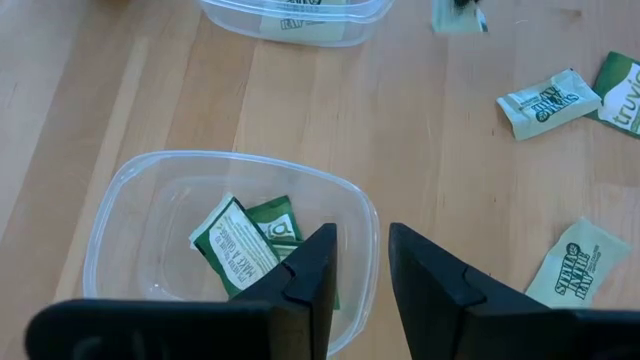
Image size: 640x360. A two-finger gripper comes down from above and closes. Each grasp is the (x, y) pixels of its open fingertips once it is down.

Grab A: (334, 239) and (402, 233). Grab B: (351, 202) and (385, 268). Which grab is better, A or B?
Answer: A

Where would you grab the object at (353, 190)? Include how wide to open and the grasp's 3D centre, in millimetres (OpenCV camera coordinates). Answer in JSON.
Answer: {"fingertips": [[345, 238], [390, 231]], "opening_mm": 28, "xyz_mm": [28, 32, 201]}

